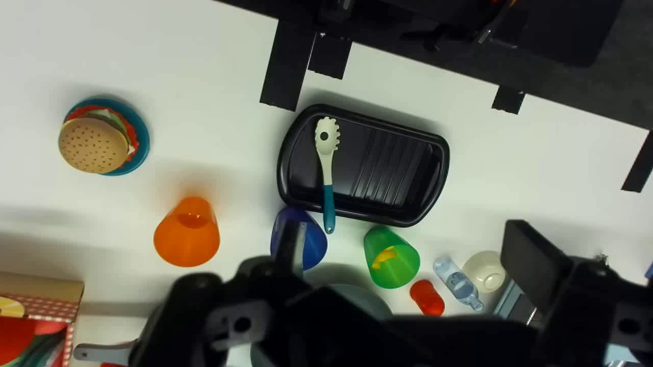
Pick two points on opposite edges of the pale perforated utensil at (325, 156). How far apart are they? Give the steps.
Physical span: about 13.7 cm
Opposite edges: (323, 213), (328, 117)
Apparent span = sqrt((328 - 323)^2 + (213 - 117)^2) = 96 px
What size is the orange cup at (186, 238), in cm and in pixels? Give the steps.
Physical span: about 8.3 cm
Opposite edges: (165, 260), (213, 212)
Apparent span = sqrt((213 - 165)^2 + (260 - 212)^2) = 68 px
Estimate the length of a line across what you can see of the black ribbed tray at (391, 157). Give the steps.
Physical span: about 24.6 cm
Opposite edges: (281, 148), (441, 188)
Apparent span = sqrt((441 - 281)^2 + (188 - 148)^2) = 165 px
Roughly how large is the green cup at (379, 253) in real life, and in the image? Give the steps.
Physical span: about 9.4 cm
Opposite edges: (363, 240), (411, 279)
Apparent span = sqrt((411 - 363)^2 + (279 - 240)^2) = 62 px
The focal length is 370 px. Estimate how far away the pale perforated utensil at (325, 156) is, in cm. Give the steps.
Distance from the camera = focal length * physical span / apparent span = 370 * 13.7 / 96 = 52.8 cm
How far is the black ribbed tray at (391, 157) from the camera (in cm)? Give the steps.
Distance from the camera = focal length * physical span / apparent span = 370 * 24.6 / 165 = 55.2 cm
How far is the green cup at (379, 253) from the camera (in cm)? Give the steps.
Distance from the camera = focal length * physical span / apparent span = 370 * 9.4 / 62 = 56.1 cm
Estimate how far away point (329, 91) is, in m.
0.51
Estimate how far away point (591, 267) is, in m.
0.12
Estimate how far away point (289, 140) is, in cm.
50.4
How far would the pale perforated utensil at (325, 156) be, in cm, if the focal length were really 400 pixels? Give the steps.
Distance from the camera = focal length * physical span / apparent span = 400 * 13.7 / 96 = 57.1 cm
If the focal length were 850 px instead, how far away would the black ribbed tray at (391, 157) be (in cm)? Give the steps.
Distance from the camera = focal length * physical span / apparent span = 850 * 24.6 / 165 = 126.7 cm
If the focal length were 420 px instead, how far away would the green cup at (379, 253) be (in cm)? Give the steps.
Distance from the camera = focal length * physical span / apparent span = 420 * 9.4 / 62 = 63.7 cm
